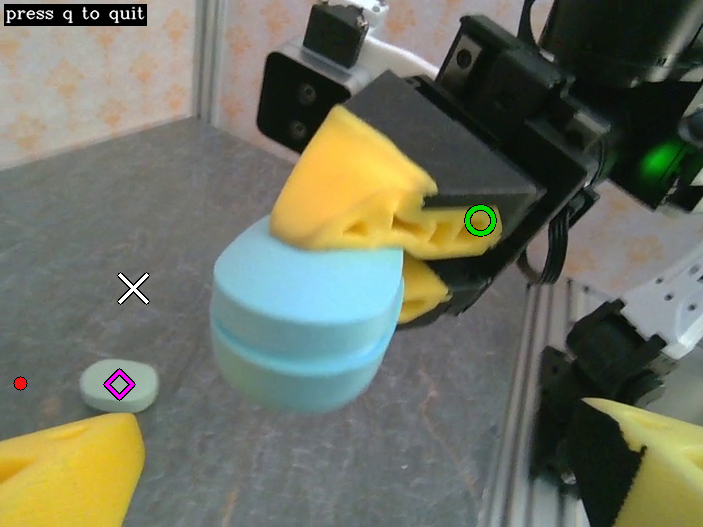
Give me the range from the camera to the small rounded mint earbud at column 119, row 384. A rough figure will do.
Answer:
approx. 36 centimetres
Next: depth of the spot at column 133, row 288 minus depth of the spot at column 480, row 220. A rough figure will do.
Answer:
approx. 36 centimetres
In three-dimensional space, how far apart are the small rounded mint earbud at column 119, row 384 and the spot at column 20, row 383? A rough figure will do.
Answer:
approx. 9 centimetres
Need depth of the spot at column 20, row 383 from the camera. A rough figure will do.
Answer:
approx. 36 centimetres
